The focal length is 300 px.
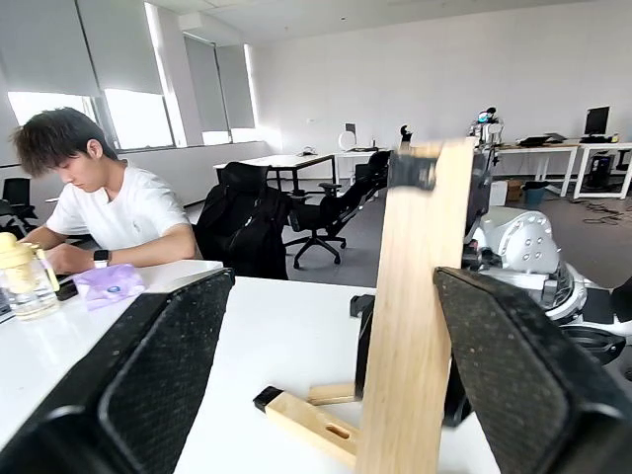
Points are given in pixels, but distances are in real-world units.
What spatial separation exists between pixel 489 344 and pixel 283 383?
0.420 m

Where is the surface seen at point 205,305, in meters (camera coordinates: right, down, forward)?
(-0.032, 0.013, 0.080)

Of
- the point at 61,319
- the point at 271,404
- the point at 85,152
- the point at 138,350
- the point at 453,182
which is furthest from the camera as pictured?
the point at 85,152

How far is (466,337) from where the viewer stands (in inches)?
3.05

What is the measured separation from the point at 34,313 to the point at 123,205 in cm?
46.2

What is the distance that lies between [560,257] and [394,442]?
255 mm

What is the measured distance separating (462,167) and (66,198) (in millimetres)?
1304

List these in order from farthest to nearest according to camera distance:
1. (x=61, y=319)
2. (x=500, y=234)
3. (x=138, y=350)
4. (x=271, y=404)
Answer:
(x=61, y=319), (x=271, y=404), (x=500, y=234), (x=138, y=350)

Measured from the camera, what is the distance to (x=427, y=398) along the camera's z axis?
10.4cm

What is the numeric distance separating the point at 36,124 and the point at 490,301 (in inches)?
44.31

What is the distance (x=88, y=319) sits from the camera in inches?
24.35

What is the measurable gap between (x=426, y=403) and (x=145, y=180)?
1.140 meters

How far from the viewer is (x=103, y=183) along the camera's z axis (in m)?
0.933

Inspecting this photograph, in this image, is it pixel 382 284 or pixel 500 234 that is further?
pixel 500 234

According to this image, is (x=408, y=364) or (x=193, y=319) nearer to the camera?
(x=193, y=319)

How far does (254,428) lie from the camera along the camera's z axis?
0.376 metres

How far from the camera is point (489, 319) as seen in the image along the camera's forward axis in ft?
0.222

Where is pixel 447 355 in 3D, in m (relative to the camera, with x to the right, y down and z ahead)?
(0.041, 0.033, 0.101)

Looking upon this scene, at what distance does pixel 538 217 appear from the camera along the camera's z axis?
0.241m

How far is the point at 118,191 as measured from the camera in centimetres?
97.6

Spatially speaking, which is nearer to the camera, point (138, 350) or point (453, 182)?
point (138, 350)

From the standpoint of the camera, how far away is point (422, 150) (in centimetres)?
10.6

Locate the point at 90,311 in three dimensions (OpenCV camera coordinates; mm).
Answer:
(-507, 119, 646)
